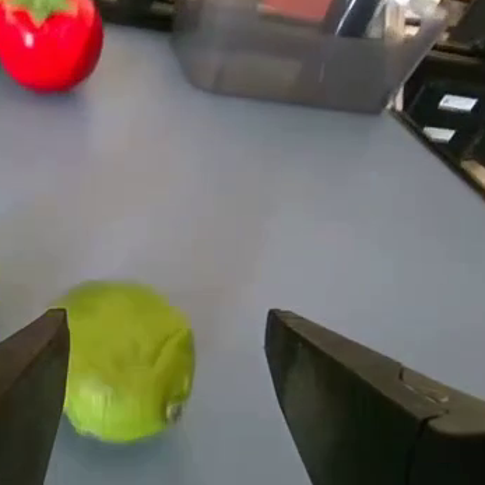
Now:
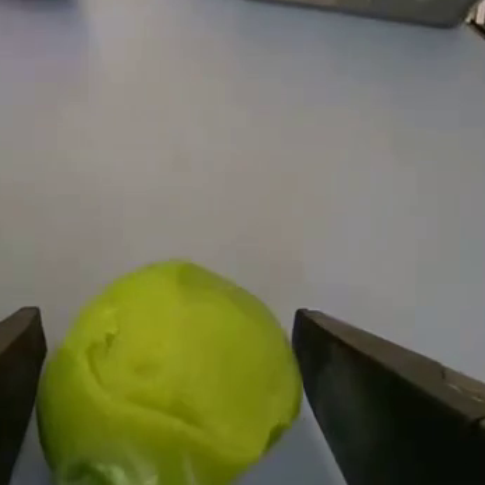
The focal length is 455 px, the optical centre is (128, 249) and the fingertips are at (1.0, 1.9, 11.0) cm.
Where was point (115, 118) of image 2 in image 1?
[112, 189]
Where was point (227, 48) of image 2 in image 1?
[195, 131]
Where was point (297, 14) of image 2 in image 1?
[251, 104]
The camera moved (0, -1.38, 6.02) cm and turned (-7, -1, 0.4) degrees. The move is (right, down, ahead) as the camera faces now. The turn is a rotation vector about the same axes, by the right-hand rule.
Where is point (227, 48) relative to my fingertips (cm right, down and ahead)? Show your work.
In image 1: (195, 131)
Lens distortion: small
Without the rotation = (195, 131) rotated by (7, 1, -0.4) degrees = (205, 68)
Shift in x = 205 - 227 = -22 px
Pixels from centre = 205 - 128 = 77 px
Depth = (focal length · move right - pixels from centre · move ahead) / shift = (455 · 0 - 77 · 6.02) / (-22) = (0 - 463.54) / (-22) = -463.54 / (-22) = 21.1 cm
Right of the camera = (x - centre x) · depth / focal length = (227 - 128) · 21.1 / 455 = 4.6 cm
Down from the camera = (y - centre y) · depth / focal length = (48 - 249) · 21.1 / 455 = -9.3 cm
From the fingertips = (right, down, depth) - fingertips = (4.6, -9.3, 21.1) - (1.0, 1.9, 11.0) = (3.6, -11.2, 10.1) cm
Is that point where the fingertips would close? no
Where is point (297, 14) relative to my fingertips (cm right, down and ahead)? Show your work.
In image 1: (251, 104)
Lens distortion: small
Without the rotation = (251, 104) rotated by (7, 1, -0.4) degrees = (265, 38)
Shift in x = 265 - 297 = -32 px
Pixels from centre = 265 - 128 = 137 px
Depth = (focal length · move right - pixels from centre · move ahead) / shift = (455 · 0 - 137 · 6.02) / (-32) = (0 - 824.74) / (-32) = -824.74 / (-32) = 25.8 cm
Right of the camera ≈ 9.7 cm
Down from the camera ≈ -13.5 cm
From the fingertips = (right, down, depth) - fingertips = (9.7, -13.5, 25.8) - (1.0, 1.9, 11.0) = (8.7, -15.4, 14.8) cm
Is that point where the fingertips would close? no
